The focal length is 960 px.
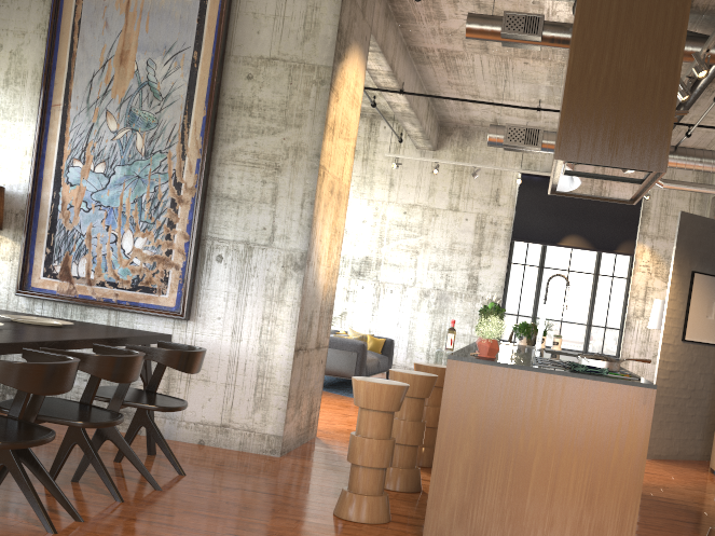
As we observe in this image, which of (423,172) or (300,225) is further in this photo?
(423,172)

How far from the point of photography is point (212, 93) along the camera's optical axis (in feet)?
28.5

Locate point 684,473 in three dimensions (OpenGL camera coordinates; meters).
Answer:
(3.79, -2.38, -10.76)

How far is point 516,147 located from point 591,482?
10279mm

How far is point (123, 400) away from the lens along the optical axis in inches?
262

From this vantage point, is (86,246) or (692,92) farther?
(692,92)

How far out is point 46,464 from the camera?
7.06m

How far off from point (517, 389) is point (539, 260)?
45.9 feet

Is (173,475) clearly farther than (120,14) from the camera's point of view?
No

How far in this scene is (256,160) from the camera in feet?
28.6

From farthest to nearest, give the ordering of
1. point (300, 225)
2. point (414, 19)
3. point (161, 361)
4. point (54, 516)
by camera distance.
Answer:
point (414, 19)
point (300, 225)
point (161, 361)
point (54, 516)

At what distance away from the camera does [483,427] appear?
18.5 feet

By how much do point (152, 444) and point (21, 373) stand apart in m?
3.24

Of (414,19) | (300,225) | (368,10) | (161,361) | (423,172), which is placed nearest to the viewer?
(161,361)

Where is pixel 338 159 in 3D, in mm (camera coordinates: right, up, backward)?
(-182, 1045, -9338)

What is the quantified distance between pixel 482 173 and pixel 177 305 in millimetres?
11806

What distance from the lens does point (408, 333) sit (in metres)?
19.6

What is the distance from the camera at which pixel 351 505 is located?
21.3ft

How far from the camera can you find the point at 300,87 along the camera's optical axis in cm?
868

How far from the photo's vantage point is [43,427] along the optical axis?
5.34 metres

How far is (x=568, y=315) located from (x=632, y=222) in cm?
224

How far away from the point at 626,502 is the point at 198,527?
2.58 m

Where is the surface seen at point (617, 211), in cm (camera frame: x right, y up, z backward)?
(520, 112, -1897)
